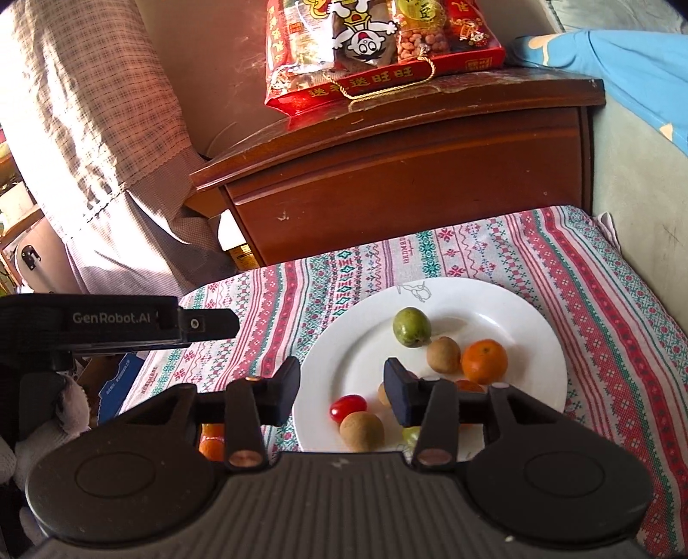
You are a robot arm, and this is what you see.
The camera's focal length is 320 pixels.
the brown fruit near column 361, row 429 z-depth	0.187 metres
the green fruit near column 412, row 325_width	0.029 metres
